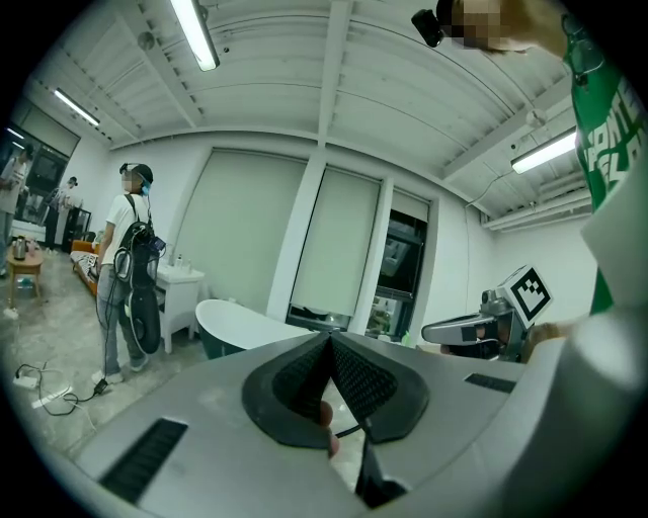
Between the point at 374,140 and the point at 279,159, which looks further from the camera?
the point at 279,159

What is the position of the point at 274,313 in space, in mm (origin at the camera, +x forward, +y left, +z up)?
(1508, 535, -566)

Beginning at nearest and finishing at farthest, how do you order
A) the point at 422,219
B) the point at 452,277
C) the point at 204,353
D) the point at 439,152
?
1. the point at 204,353
2. the point at 439,152
3. the point at 452,277
4. the point at 422,219

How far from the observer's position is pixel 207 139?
1.524 meters

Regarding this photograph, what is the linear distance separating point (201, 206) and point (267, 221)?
96.6cm

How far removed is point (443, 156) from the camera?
139.5 cm

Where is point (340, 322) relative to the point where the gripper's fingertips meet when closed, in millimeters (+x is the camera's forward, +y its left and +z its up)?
(1744, -176, -748)

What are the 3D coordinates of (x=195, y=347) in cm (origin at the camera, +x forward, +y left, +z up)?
(121.8, 140.5, -95.7)

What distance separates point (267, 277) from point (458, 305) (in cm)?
252.5

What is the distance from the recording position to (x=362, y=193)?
187.0cm

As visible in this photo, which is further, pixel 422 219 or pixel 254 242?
pixel 422 219

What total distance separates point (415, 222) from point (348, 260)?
3.963 ft

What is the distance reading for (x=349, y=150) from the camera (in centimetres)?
168.5

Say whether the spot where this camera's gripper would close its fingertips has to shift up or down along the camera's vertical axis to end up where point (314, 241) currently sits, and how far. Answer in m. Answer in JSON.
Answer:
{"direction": "up", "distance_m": 0.262}

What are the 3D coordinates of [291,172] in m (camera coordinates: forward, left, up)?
(1.794, 0.451, 1.118)

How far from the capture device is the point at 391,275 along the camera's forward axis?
6.432 feet

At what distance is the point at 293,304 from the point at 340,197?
1.413m

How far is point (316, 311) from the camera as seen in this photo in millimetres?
1855

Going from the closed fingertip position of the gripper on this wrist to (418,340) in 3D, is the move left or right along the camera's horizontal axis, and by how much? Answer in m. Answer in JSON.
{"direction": "right", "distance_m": 1.136}

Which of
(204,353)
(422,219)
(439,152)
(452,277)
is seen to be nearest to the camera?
(204,353)

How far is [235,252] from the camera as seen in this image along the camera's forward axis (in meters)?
1.650

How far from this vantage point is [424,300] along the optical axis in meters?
1.708

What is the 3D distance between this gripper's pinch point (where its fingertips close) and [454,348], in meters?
0.200

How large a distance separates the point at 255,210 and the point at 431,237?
7.575 ft

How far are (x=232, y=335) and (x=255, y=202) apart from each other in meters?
1.479

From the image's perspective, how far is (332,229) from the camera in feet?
5.911

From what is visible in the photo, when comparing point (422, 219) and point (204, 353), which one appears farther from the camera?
point (422, 219)
